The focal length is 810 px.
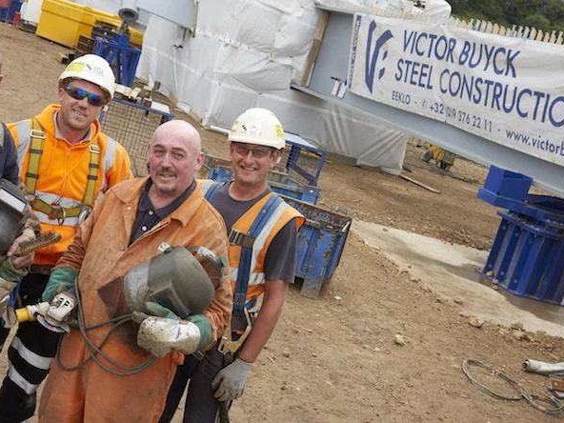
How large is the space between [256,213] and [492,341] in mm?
6219

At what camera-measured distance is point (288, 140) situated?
39.2ft

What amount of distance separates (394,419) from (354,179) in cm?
1223

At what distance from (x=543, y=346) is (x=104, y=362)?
7.44 metres

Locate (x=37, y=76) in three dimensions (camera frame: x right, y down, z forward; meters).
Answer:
(-5.74, -3.18, 18.58)

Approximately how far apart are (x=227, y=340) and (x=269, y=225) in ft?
2.00

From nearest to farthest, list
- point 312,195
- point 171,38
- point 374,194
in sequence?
point 312,195, point 374,194, point 171,38

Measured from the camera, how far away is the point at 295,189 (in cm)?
974

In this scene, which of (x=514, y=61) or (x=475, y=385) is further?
(x=514, y=61)

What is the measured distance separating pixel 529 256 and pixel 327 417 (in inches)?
245

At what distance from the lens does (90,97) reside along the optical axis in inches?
154

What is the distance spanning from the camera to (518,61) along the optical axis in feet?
35.7

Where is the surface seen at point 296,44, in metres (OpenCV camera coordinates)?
(0.33, -3.83, 18.50)

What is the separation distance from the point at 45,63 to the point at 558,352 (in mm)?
15641

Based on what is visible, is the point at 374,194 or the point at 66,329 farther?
the point at 374,194

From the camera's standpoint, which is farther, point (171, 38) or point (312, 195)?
point (171, 38)

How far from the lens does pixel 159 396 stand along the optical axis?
3500mm

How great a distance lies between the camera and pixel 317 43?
1843 cm

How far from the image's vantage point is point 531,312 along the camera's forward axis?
36.0 ft

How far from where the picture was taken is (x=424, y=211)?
17.1 m

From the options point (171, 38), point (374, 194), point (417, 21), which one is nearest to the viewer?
point (417, 21)

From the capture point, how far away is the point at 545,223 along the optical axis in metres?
11.4

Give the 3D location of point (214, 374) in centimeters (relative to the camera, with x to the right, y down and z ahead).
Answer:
(-33, 80, 394)
